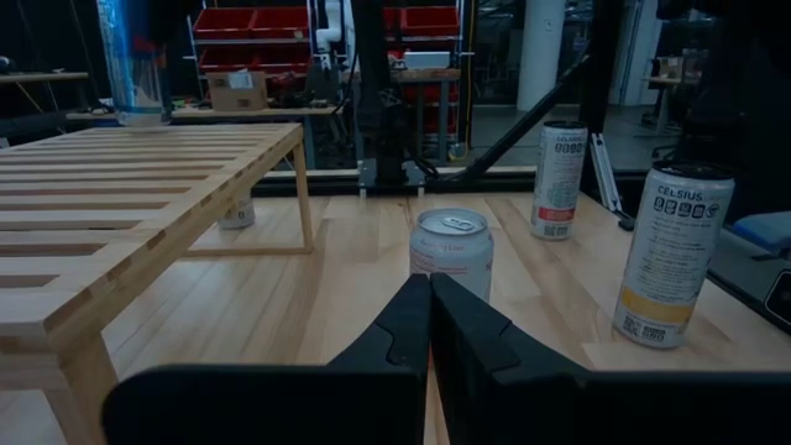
Operator: Which direction, left or right, in the image should the white can at 451,242 be carried to place it onto the tall can at 687,190?
Robot: right
Operator: Copying the photo's arrangement of the tall can at 687,190 and the white can at 451,242 onto a shelf, which side would the tall can at 687,190 occupy, left or right?
Robot: right
